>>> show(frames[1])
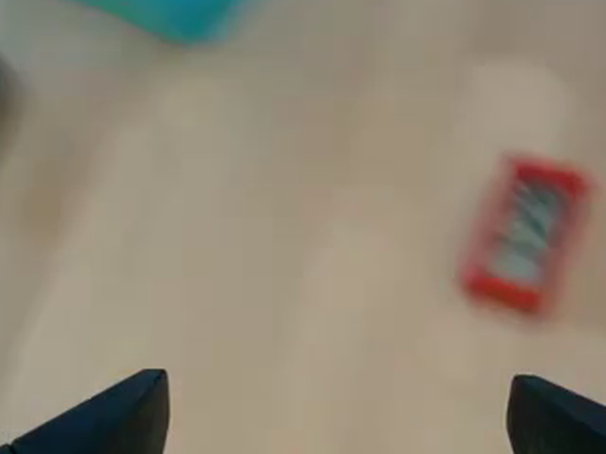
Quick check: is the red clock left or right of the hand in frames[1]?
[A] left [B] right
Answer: [B]
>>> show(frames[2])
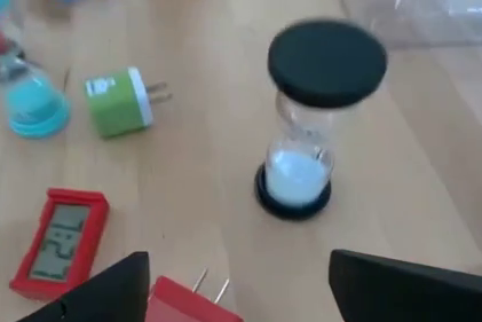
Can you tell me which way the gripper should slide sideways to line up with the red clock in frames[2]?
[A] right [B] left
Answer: [B]
